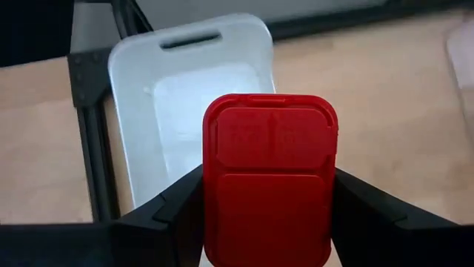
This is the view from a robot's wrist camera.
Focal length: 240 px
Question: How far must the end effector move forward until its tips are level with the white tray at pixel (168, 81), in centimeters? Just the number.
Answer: 19

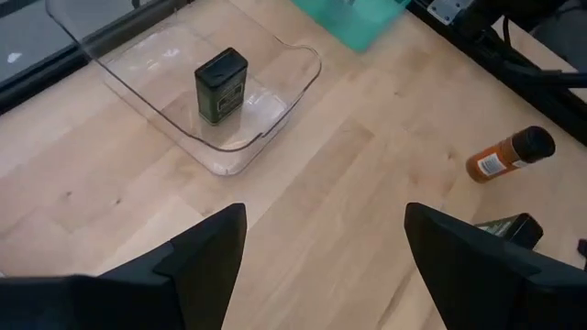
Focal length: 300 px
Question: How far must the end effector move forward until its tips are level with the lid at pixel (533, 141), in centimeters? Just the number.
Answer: 27

